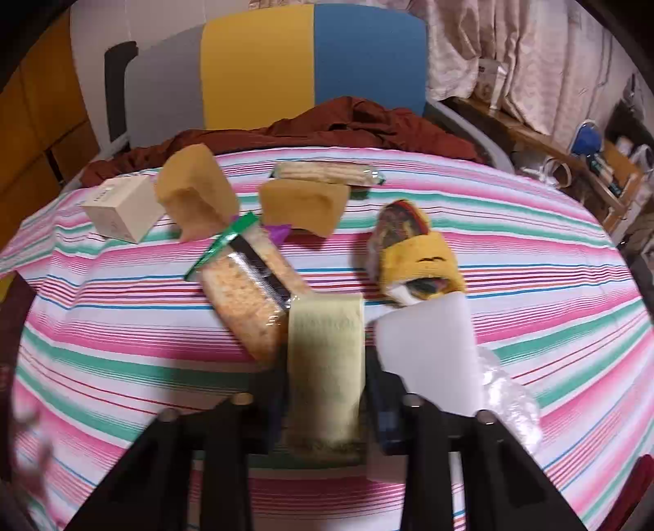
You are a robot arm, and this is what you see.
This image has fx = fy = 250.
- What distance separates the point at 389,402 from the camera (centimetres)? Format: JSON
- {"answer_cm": 8.0}
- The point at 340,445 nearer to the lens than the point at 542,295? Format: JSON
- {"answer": true}
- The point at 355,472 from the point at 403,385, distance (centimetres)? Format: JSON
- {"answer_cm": 6.3}
